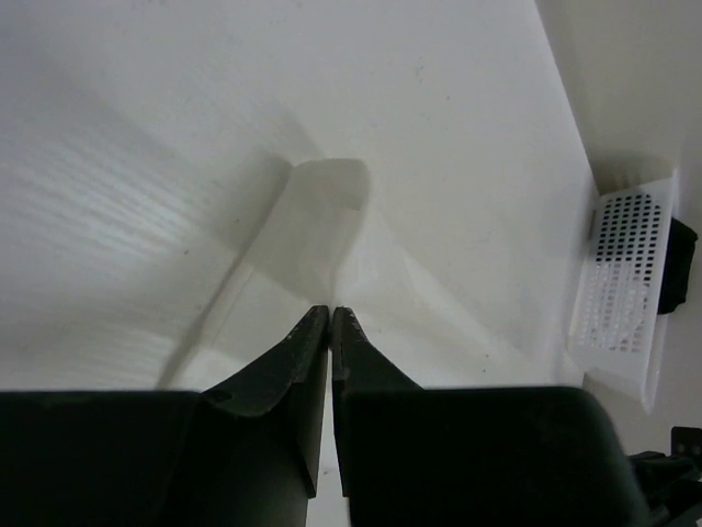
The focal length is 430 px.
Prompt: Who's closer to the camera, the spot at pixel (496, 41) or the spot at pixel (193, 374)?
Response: The spot at pixel (496, 41) and the spot at pixel (193, 374) differ in depth, and the closer of them is the spot at pixel (193, 374).

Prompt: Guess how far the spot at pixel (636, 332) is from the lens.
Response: From the viewpoint of this photo, the spot at pixel (636, 332) is 0.579 m away.

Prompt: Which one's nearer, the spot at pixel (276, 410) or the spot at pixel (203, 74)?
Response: Checking the spot at pixel (276, 410) against the spot at pixel (203, 74), the one with less depth is the spot at pixel (276, 410).

